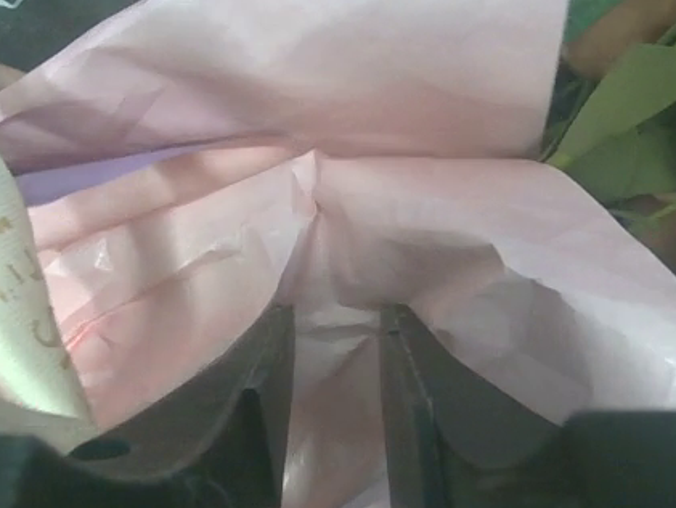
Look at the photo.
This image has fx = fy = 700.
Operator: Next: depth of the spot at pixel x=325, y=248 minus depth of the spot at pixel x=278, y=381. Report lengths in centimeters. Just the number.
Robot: 2.8
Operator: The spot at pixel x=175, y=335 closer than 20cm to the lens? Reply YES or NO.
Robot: YES
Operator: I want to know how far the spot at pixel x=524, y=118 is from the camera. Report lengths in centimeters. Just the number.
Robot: 13.7
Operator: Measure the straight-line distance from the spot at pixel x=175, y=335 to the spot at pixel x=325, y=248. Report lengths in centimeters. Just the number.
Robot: 4.0
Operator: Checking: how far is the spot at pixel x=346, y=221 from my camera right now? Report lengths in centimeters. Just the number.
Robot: 14.4
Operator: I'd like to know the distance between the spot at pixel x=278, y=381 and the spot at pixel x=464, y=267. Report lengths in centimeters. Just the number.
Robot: 4.0
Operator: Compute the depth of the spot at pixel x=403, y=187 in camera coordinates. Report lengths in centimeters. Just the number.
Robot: 13.7
